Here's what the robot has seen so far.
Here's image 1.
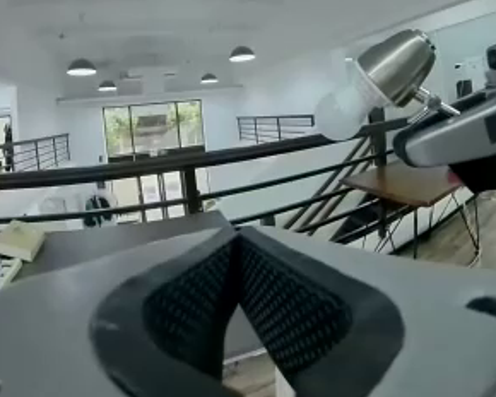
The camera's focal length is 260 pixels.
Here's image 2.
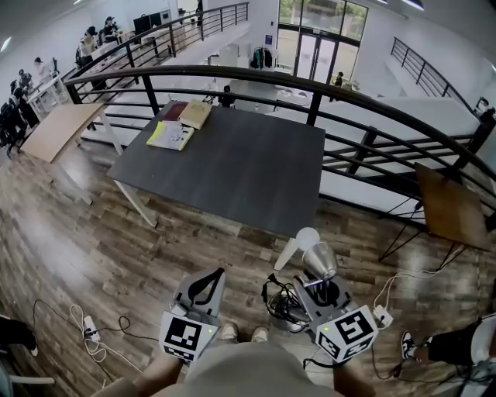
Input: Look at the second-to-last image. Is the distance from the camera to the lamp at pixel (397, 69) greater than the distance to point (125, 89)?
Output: nope
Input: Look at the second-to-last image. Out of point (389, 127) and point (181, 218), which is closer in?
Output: point (181, 218)
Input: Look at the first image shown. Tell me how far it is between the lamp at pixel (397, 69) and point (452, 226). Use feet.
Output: 9.2
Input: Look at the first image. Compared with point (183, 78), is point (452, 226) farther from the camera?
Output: nope
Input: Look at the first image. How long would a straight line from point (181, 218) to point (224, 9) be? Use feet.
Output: 16.6
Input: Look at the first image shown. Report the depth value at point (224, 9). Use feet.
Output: 14.4
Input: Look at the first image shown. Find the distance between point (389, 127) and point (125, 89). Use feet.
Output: 22.9
